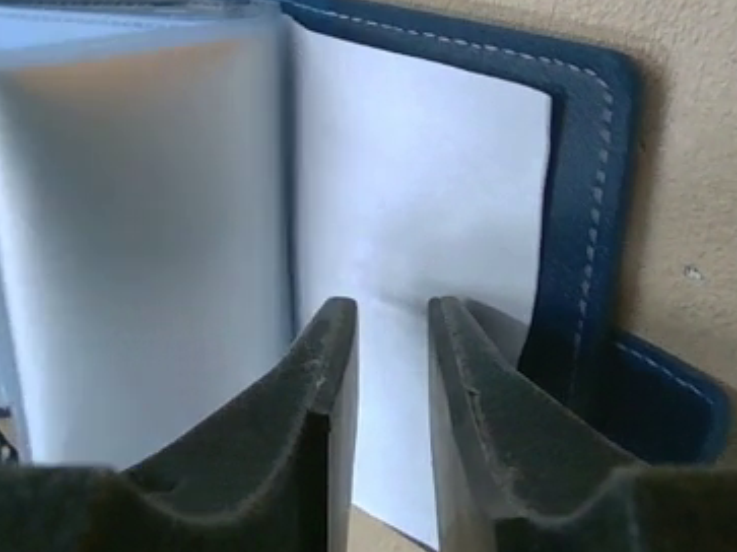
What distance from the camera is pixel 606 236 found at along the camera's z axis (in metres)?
0.12

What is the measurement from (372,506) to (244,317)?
5.1cm

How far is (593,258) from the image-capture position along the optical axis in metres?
0.13

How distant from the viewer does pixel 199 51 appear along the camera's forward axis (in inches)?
5.76

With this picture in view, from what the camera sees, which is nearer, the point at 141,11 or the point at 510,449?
the point at 510,449

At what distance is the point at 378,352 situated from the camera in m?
0.17

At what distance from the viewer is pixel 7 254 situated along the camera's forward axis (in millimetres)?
154

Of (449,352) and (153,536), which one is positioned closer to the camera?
(153,536)

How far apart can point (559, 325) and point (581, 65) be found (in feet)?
0.13

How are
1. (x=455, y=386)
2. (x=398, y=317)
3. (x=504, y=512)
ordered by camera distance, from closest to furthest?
(x=504, y=512) < (x=455, y=386) < (x=398, y=317)

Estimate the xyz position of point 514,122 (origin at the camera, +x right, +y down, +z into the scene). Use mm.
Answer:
(22, -23, 128)

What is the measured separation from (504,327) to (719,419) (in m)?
0.04

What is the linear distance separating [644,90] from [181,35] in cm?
7.6

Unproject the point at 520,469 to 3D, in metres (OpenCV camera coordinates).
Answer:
(0.013, 0.017, 0.077)

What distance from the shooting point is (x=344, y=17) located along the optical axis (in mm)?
147

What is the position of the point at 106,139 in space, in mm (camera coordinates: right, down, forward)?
(-43, -23, 147)

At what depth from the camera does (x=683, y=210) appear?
0.389 feet

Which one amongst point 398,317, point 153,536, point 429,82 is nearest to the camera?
point 153,536

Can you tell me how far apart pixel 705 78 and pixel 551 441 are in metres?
0.05

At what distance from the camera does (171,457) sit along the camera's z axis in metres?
0.08

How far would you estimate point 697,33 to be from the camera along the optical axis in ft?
0.35

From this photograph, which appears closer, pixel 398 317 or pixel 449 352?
pixel 449 352
